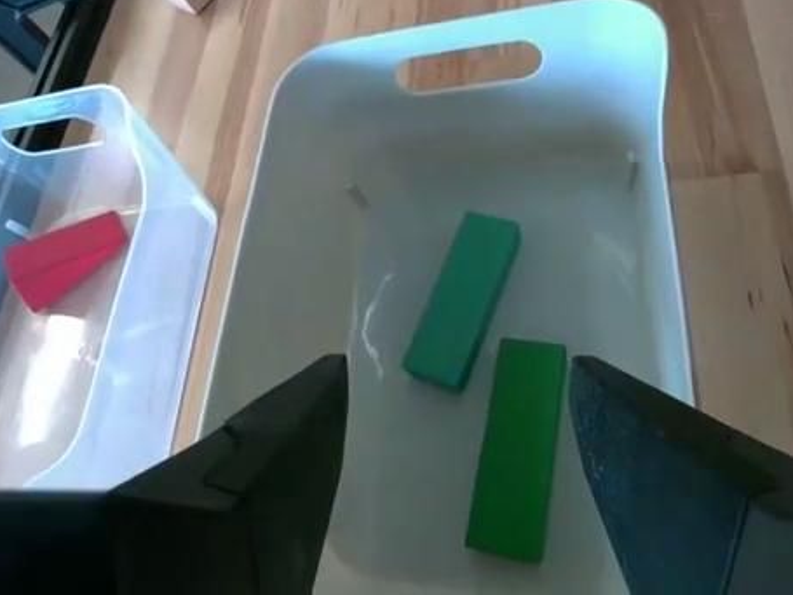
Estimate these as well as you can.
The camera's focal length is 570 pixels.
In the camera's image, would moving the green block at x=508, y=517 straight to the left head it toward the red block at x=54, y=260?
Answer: Yes
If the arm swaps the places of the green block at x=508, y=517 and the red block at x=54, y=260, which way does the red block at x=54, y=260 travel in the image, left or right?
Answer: Right
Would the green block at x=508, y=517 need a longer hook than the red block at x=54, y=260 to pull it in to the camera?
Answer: No
